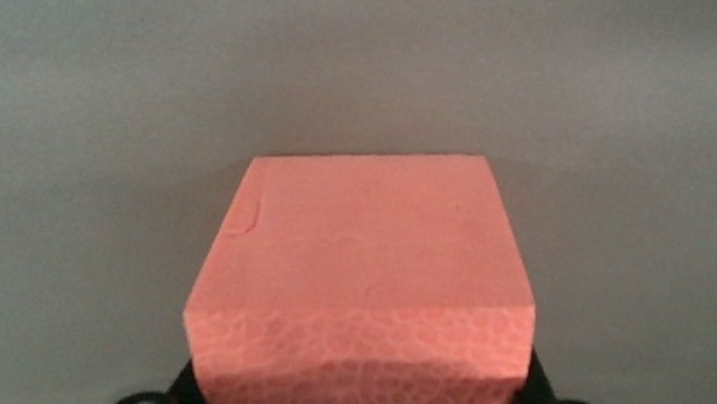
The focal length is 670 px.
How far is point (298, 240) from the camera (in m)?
0.128
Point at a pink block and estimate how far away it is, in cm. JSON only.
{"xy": [361, 314], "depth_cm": 11.2}
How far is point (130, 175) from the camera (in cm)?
16.7
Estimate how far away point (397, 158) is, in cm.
16.3
